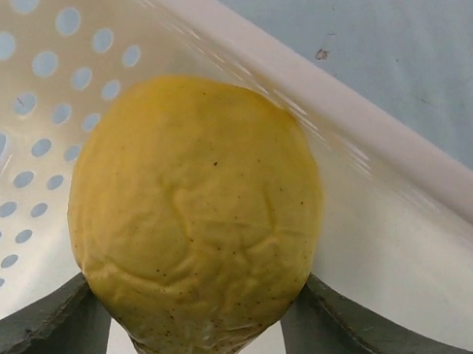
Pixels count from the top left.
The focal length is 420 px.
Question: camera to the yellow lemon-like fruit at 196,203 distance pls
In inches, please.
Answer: 3.7 in

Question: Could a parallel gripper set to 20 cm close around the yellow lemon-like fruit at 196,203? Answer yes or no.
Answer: Yes

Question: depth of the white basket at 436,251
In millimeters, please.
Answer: 132 mm

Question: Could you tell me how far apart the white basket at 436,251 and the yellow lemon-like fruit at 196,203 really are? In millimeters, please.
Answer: 86 mm

